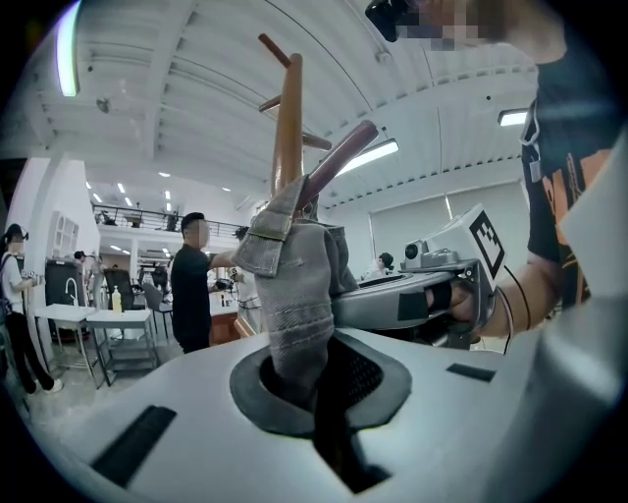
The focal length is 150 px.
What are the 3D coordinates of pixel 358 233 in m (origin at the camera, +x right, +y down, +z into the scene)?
(1.138, -0.429, 3.666)

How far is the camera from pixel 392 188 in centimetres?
301.8

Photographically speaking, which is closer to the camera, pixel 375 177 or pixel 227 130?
pixel 227 130

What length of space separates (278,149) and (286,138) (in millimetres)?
18

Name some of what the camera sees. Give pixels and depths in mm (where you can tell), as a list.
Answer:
- pole (287, 128): 142 mm
- slanted peg (339, 162): 108 mm
- cap (294, 285)

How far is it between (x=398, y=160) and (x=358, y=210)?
64.60 inches

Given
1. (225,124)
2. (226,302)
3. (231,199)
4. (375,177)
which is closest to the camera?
(225,124)

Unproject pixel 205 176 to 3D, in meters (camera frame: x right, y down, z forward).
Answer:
(-1.753, -1.196, 1.935)

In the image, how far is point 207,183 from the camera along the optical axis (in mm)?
1992

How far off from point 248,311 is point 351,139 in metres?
1.50

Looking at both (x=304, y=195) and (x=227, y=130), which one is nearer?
(x=304, y=195)

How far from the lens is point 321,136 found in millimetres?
1676

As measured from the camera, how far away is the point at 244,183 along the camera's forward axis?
2.41 meters

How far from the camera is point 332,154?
0.354 feet

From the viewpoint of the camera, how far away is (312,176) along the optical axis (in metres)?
0.12

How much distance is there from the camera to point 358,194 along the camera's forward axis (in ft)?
11.19

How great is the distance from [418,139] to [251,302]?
2.96 metres

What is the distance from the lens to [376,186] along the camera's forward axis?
301.3 centimetres
